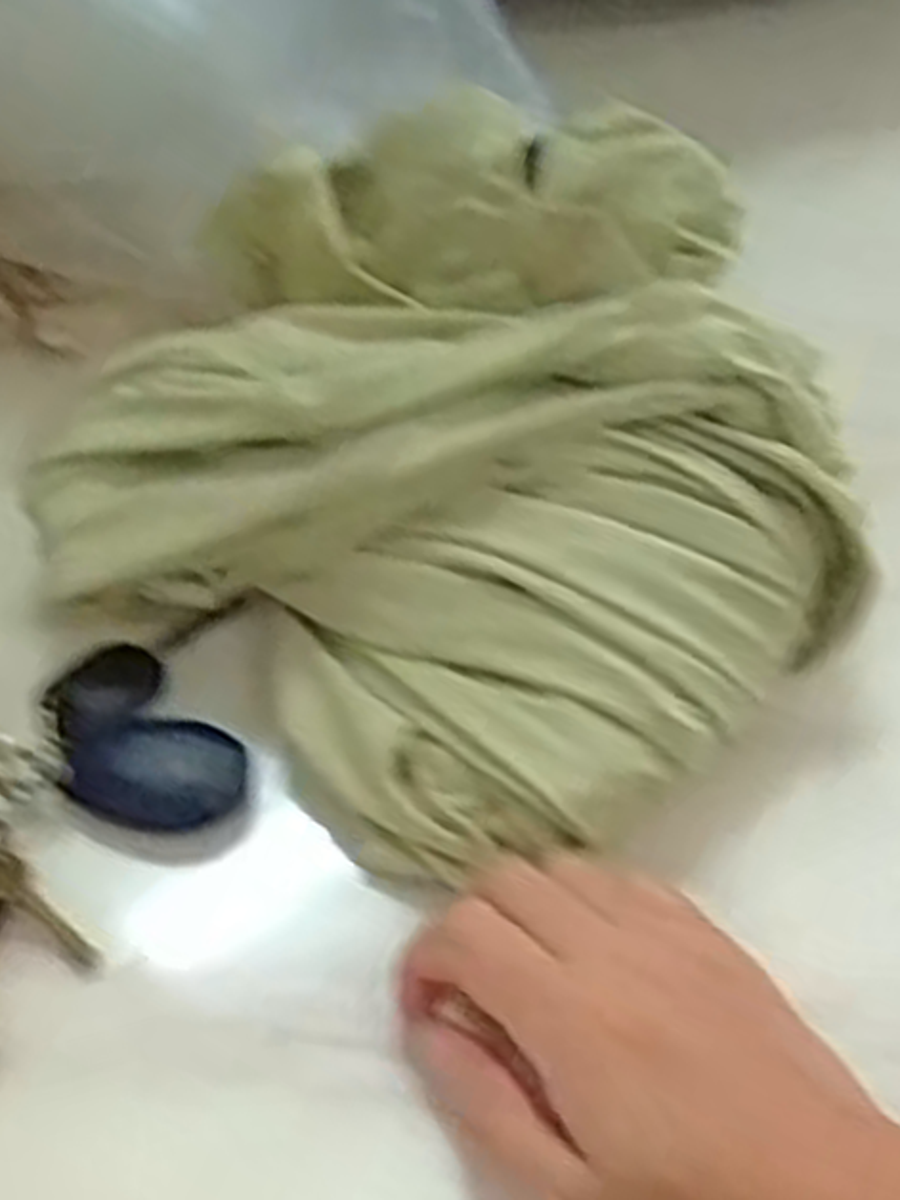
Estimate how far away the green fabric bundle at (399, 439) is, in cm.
47.0
